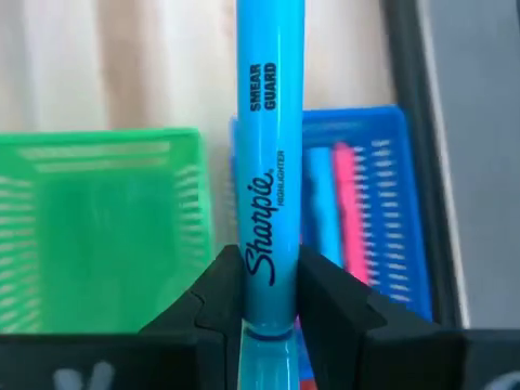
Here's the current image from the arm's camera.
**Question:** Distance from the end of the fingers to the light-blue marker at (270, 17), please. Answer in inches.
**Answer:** 2.6 inches

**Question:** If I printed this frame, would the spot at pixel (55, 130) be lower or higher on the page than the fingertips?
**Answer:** Higher

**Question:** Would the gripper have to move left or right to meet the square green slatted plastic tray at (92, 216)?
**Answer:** Left

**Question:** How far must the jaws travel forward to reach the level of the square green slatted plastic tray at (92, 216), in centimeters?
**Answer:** 11.3 centimeters

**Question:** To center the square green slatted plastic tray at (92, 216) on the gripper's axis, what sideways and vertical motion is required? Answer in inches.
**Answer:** 4.0 inches to the left, 1.4 inches down

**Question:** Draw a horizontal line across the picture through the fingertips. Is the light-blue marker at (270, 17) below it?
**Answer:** No

